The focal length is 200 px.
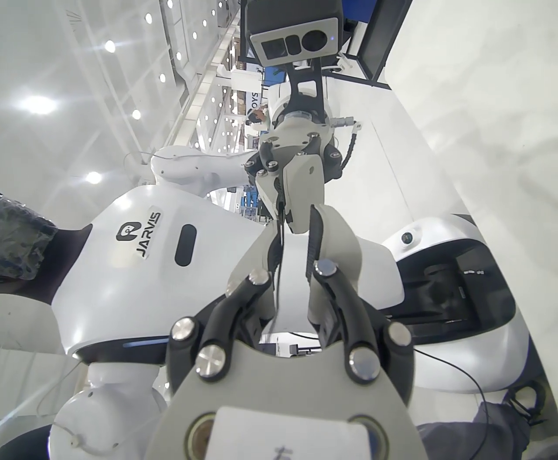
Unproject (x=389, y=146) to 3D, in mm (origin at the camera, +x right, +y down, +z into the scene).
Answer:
(667, -483, 1369)

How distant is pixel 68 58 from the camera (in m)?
2.369

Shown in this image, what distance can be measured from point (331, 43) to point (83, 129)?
397.8 cm

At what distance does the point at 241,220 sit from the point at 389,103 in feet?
5.163

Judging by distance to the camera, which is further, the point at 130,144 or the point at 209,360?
the point at 130,144

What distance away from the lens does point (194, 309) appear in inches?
11.46

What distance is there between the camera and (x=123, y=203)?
0.337 m

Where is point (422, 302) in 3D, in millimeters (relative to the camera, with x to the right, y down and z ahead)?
(462, 321, 708)

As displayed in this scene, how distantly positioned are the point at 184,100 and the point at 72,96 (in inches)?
89.43

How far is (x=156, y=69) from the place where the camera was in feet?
12.379

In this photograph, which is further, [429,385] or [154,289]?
[429,385]

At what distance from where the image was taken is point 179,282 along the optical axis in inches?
11.33

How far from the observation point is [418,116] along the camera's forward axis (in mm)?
364

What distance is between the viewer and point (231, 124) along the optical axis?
4.987m

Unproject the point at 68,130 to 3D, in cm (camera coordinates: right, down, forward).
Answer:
(-289.1, -107.3, 247.2)

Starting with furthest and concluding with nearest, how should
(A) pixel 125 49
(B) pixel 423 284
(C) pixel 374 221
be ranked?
(A) pixel 125 49
(C) pixel 374 221
(B) pixel 423 284

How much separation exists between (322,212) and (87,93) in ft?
13.640

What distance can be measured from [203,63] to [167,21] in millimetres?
1162

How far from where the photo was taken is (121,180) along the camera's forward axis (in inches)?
128.69

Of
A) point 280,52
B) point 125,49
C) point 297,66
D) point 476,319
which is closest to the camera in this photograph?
point 280,52

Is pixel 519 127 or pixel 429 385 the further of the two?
pixel 429 385

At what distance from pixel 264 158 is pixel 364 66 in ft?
4.389

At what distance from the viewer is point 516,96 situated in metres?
0.227
